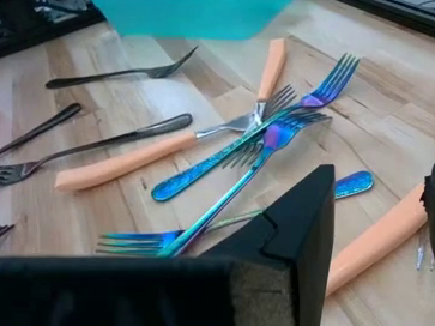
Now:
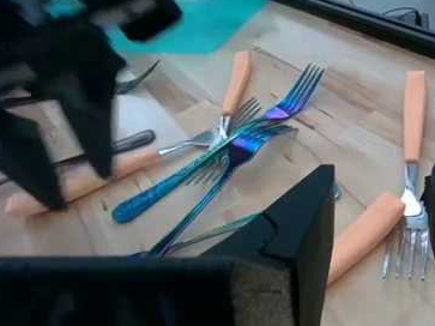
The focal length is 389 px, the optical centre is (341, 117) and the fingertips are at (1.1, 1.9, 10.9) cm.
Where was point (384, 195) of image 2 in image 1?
[418, 188]
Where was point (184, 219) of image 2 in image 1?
[219, 201]
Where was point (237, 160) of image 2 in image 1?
[272, 145]
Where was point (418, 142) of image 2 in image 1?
out of view
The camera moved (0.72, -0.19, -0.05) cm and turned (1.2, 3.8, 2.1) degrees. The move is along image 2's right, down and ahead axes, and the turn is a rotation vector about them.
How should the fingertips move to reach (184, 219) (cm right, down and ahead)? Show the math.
In image 1: (219, 201)
Lens distortion: small
With the camera's turn undone = (219, 201) rotated by (-1.2, -3.8, -2.1) degrees = (193, 217)
Shift in x = 193 − 184 = 9 px, too small to triangulate
Depth by eye ≈ 26.4 cm
Right of the camera = (x − centre x) × depth / focal length = (184 − 341) × 26.4 / 389 = -10.7 cm
Down from the camera = (y − centre y) × depth / focal length = (219 − 117) × 26.4 / 389 = 6.9 cm
Offset = (right, down, depth) − fingertips = (-10.7, 6.9, 26.4) − (1.1, 1.9, 10.9) = (-11.8, 5.0, 15.5) cm
Between the fingers? no
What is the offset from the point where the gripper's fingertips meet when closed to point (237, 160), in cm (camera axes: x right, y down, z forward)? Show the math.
In image 1: (272, 145)
Lens distortion: small
With the camera's turn undone = (272, 145) rotated by (-1.2, -3.8, -2.1) degrees = (246, 157)
Shift in x = 246 − 237 = 9 px, too small to triangulate
Depth by eye ≈ 28.9 cm
Right of the camera = (x − centre x) × depth / focal length = (237 − 341) × 28.9 / 389 = -7.7 cm
Down from the camera = (y − centre y) × depth / focal length = (160 − 117) × 28.9 / 389 = 3.2 cm
Offset = (right, down, depth) − fingertips = (-7.7, 3.2, 28.9) − (1.1, 1.9, 10.9) = (-8.8, 1.3, 18.0) cm
Between the fingers? no
